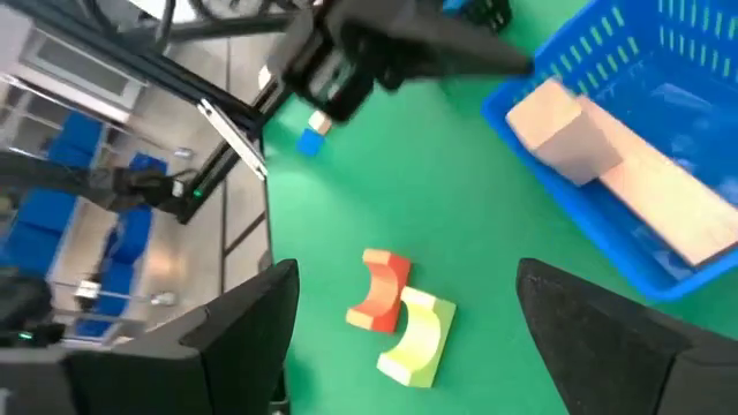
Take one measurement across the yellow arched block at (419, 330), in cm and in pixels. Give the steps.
True span ≈ 5.9 cm
Endpoints: (401, 382), (432, 295)
Span in the image = √((432 - 401)² + (382 - 295)²) = 92 px
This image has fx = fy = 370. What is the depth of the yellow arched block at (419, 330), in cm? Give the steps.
Distance from the camera = focal length × true span / span in the image = 370 × 5.9 / 92 = 23.7 cm
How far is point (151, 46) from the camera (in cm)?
48.9
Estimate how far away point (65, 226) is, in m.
2.714
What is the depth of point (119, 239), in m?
3.078
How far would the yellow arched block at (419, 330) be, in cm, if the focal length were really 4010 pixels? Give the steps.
Distance from the camera = focal length × true span / span in the image = 4010 × 5.9 / 92 = 257.2 cm
